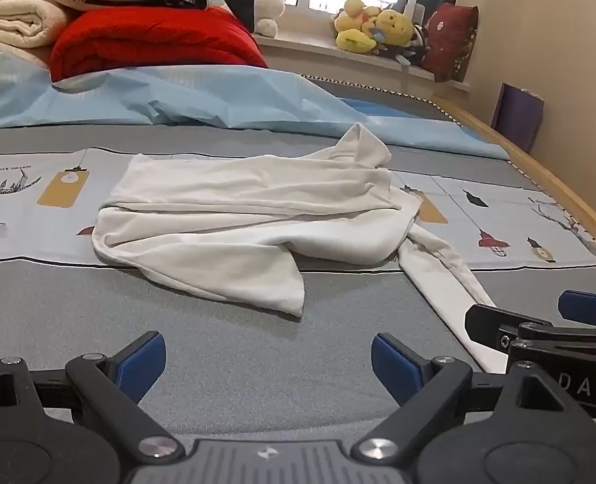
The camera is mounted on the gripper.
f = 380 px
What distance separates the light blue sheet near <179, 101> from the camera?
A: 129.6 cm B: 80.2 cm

B

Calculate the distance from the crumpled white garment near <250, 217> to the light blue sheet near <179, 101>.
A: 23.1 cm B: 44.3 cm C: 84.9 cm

B

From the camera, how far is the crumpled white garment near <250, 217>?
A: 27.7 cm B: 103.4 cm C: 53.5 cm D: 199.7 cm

C

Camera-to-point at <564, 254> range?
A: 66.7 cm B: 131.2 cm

A

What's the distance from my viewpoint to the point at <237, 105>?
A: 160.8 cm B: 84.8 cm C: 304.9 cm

B

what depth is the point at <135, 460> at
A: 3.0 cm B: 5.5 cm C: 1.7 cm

B

